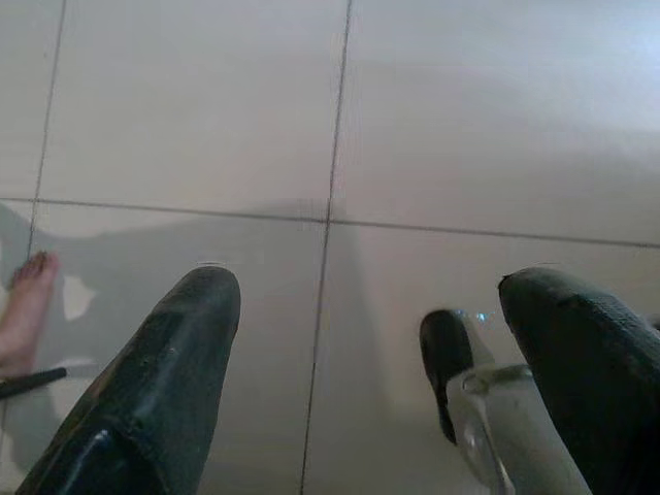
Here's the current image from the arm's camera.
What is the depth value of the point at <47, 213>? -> ~27.5 inches
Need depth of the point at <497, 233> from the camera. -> ~23.7 inches
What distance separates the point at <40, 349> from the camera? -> ~26.6 inches
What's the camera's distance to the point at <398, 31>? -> ~24.1 inches
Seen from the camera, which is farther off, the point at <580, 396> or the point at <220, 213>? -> the point at <220, 213>
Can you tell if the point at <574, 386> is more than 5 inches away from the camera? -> no
